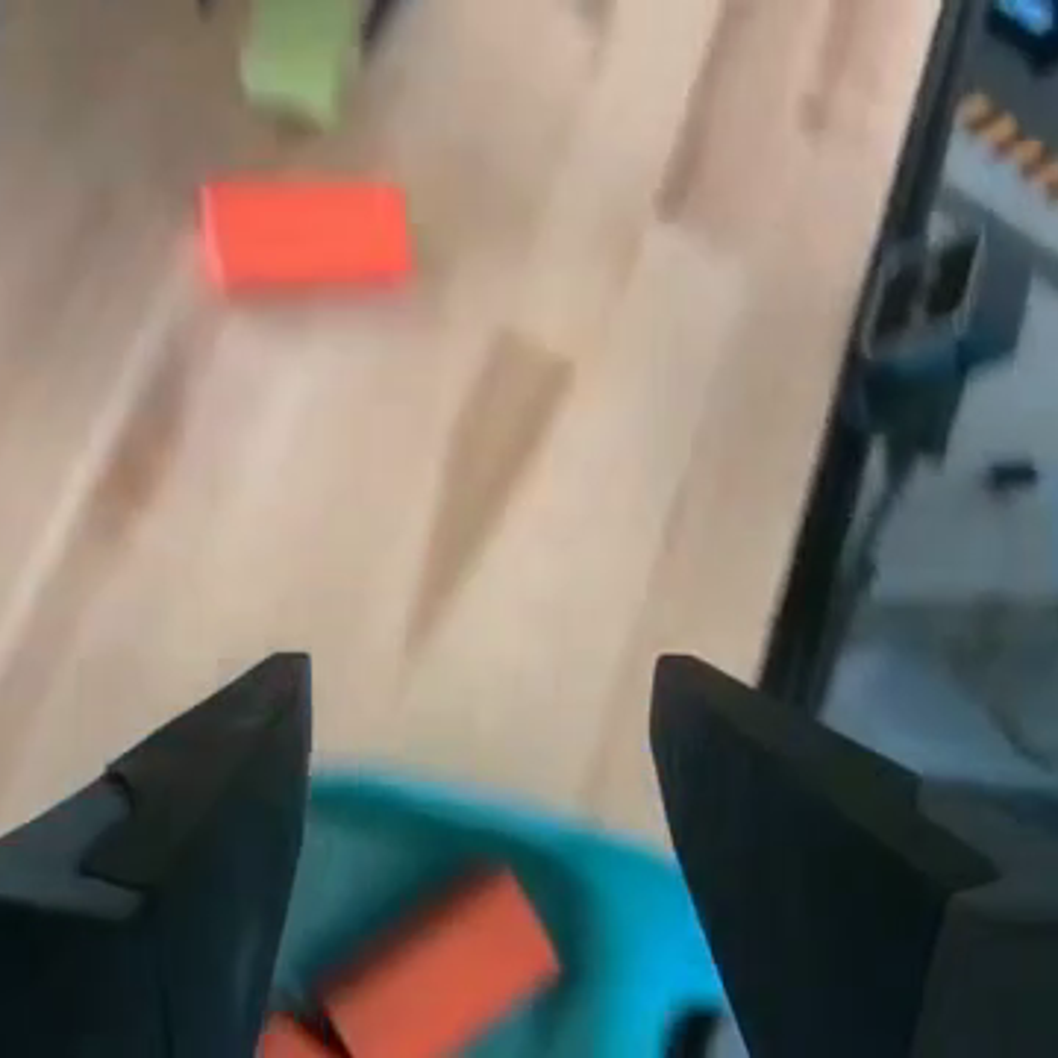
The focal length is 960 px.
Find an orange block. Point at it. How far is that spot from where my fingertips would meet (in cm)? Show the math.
Where the fingertips would meet: pixel (500, 705), depth ≈ 11.0 cm
Orange block: pixel (298, 233), depth ≈ 28.5 cm
Ahead = object depth − fingertip depth = 28.5 − 11.0 = 17.5 cm
Right of the fingertips ≈ -4.4 cm
Down from the fingertips ≈ -11.0 cm
Distance = √(ahead² + right² + down²) = √(17.5² + (-4.4)² + (-11.0)²) = 21.1 cm
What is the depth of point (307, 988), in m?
0.27
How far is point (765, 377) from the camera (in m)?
0.35
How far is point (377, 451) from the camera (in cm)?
30.4
